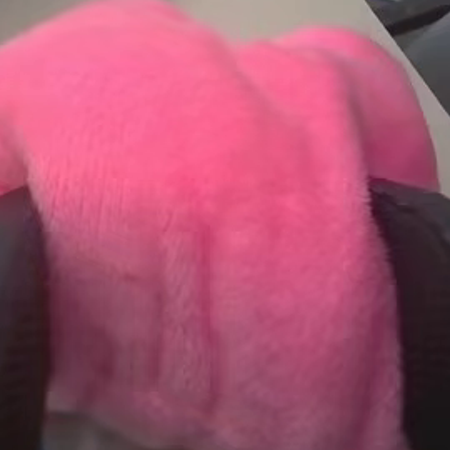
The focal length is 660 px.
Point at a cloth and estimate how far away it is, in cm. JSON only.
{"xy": [194, 167], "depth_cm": 8.3}
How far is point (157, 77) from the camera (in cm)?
8.9
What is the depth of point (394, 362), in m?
0.080
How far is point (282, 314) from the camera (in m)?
0.080
